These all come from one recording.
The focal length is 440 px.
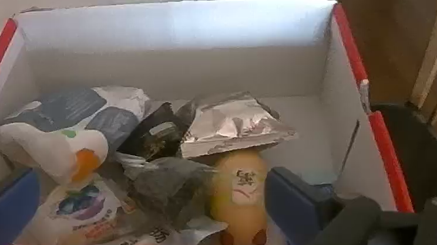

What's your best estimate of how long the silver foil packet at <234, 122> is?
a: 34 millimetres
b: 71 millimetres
b
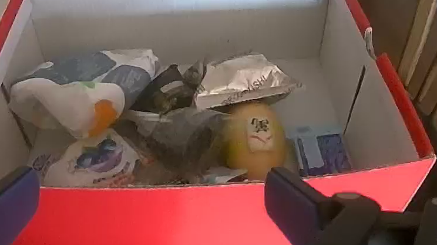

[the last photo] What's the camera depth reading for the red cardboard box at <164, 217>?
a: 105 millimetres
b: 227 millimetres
b
